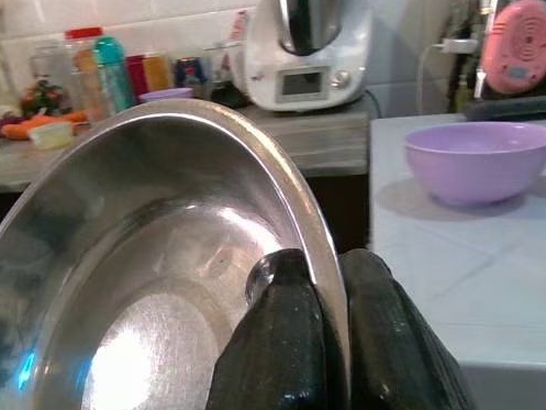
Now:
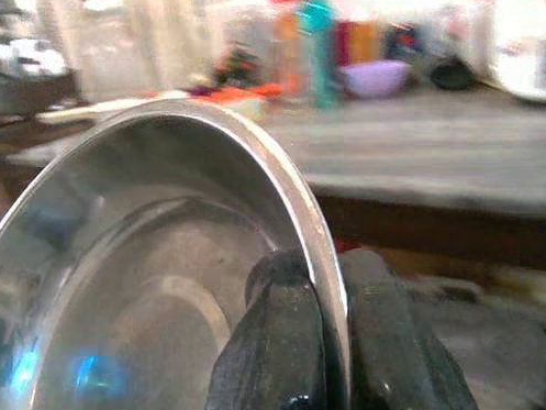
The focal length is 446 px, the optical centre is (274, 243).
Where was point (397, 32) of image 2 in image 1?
[184, 64]
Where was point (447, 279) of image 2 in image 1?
hidden
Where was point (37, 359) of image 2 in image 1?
moved
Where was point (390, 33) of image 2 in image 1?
[179, 65]
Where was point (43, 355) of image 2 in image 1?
moved
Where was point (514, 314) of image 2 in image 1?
hidden
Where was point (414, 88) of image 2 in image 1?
hidden
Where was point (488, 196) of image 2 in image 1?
hidden
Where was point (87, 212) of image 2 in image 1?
moved
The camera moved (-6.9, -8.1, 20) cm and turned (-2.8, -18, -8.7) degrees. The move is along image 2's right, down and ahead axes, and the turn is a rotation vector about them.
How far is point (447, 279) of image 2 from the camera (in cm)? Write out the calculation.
Match in image 1: hidden, so can't triangulate
Depth by eye ≈ 98.6 cm
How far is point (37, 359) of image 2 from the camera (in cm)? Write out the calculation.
Match in image 1: it moved, so can't triangulate
Depth by eye ≈ 17.1 cm
